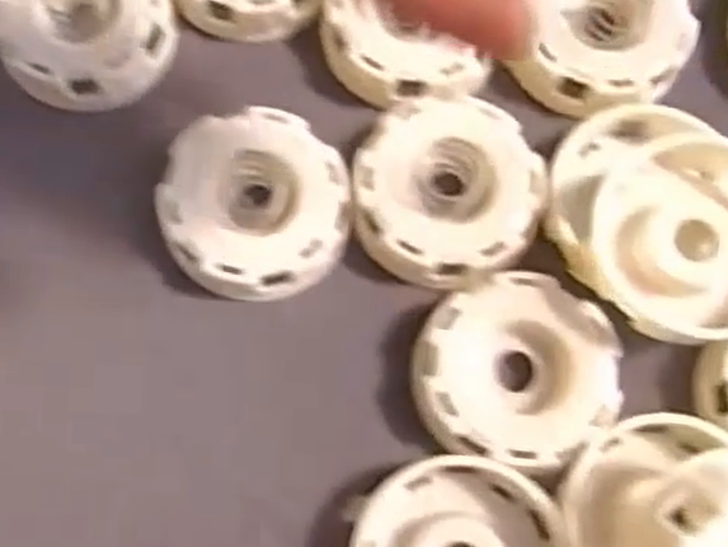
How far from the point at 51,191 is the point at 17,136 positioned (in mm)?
26

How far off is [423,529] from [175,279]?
0.12 m

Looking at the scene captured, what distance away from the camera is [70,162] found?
340mm

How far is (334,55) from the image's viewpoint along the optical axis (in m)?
0.34

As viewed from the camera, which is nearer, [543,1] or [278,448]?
[278,448]

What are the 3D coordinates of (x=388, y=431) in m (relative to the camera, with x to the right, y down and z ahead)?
(0.008, 0.055, 0.323)

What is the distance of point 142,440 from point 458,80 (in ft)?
0.56

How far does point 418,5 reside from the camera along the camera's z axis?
0.17m

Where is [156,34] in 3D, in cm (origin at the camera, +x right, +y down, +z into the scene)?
(-7.8, -8.9, 34.1)

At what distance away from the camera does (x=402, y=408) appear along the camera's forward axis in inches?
12.81

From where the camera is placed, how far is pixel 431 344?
31.4cm

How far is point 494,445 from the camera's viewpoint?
0.31 m

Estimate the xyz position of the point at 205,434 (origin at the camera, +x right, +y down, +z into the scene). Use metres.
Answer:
(-0.056, 0.056, 0.319)

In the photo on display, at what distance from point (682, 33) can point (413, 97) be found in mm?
101

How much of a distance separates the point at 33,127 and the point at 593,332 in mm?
218

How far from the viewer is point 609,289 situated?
1.045 feet

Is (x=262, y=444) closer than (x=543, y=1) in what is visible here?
Yes

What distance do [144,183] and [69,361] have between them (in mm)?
72

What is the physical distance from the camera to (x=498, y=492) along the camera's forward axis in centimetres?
32.1

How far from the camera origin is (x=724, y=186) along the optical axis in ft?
1.10
